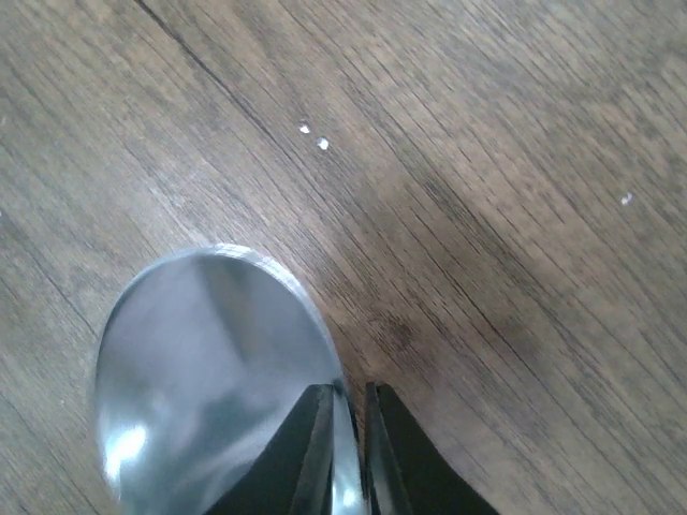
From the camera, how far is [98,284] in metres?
0.156

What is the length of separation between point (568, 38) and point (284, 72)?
76mm

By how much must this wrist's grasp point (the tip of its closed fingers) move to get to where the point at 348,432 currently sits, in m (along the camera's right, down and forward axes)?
(0.000, 0.018, 0.030)

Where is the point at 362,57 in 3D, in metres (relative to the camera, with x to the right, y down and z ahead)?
(0.006, -0.057, 0.118)

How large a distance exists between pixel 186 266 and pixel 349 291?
2.25 inches

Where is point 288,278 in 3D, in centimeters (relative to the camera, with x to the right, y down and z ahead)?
(-1.7, 0.7, 13.3)

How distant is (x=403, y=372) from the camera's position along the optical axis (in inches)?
5.00

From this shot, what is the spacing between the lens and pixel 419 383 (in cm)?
12.6

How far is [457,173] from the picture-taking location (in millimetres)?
115

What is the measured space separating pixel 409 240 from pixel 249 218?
52 mm

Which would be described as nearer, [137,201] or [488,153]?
[488,153]

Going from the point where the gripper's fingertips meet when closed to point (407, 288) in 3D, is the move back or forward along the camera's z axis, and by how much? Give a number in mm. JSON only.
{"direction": "forward", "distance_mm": 28}

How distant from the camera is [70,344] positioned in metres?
0.164

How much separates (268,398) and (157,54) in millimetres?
118

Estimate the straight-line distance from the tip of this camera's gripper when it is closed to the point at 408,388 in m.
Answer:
0.038

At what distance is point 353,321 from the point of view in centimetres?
12.9

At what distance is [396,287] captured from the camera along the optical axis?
0.407ft

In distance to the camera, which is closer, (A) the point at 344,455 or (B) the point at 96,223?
(A) the point at 344,455

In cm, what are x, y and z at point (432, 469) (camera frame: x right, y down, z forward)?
(1.2, 2.9, 5.7)

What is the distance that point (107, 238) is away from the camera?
15.2 cm

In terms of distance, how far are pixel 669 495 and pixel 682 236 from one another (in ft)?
0.227

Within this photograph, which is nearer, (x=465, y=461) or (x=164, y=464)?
(x=465, y=461)

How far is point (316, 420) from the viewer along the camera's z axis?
2.89 inches

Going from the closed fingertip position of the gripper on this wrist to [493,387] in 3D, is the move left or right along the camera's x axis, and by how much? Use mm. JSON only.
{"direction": "right", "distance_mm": 42}

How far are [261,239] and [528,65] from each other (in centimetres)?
9.0
